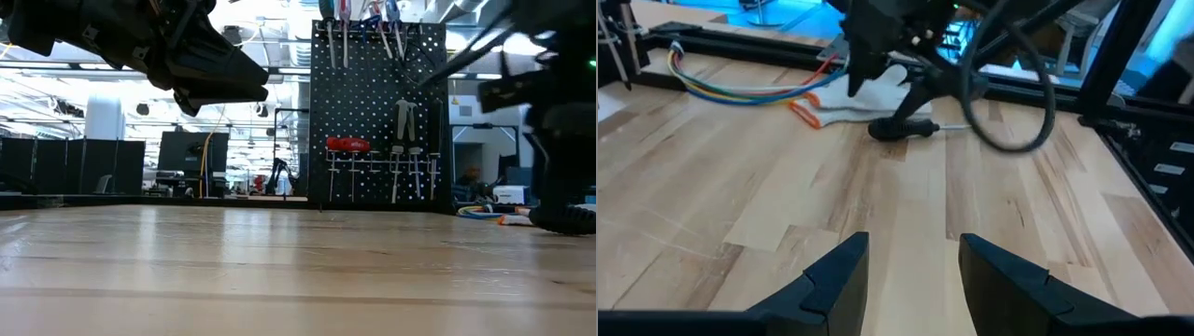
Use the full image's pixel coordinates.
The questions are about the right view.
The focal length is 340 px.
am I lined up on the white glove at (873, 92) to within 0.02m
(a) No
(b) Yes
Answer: a
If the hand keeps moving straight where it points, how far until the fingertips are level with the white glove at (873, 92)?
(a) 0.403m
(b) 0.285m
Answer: a
